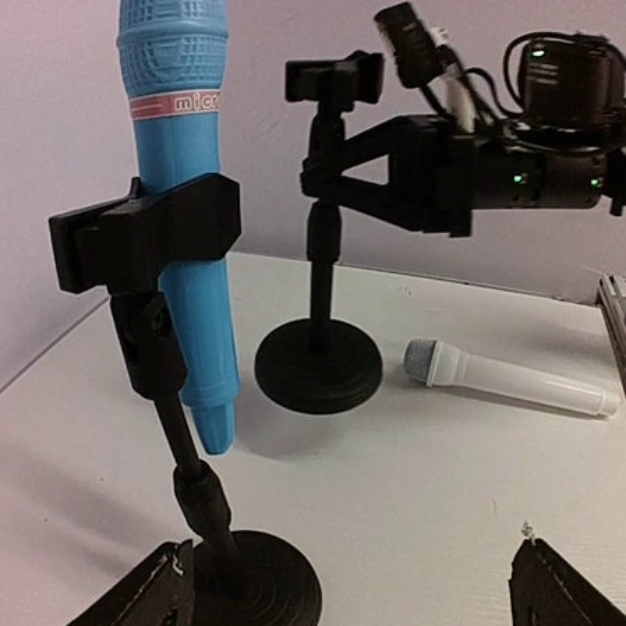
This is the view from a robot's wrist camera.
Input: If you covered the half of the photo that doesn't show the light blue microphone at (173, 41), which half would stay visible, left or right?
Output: left
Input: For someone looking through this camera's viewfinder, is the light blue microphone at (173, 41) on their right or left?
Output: left
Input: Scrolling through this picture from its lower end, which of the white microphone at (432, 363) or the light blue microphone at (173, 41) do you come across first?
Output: the white microphone
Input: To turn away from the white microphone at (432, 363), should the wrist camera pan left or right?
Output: left
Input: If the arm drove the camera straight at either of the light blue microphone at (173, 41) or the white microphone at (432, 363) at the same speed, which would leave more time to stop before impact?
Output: the white microphone
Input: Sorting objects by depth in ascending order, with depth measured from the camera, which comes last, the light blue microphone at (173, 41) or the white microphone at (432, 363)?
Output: the white microphone
